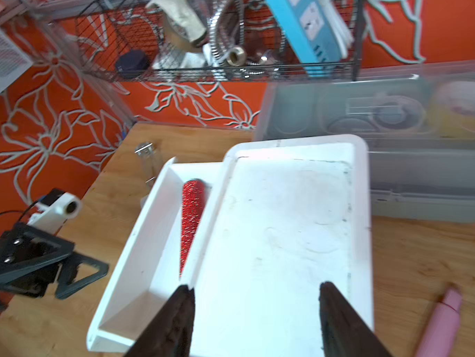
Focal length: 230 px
To be aimed dead at the pink microphone, I should move in my camera view down.
The pink microphone lies ahead of the gripper tips, along the gripper axis, by 14 centimetres.
Projected onto the approach axis, the distance from the fingertips to the red glittery cylinder comes to 29 centimetres.
Laterally, the red glittery cylinder lies away from the gripper tips by 11 centimetres left.
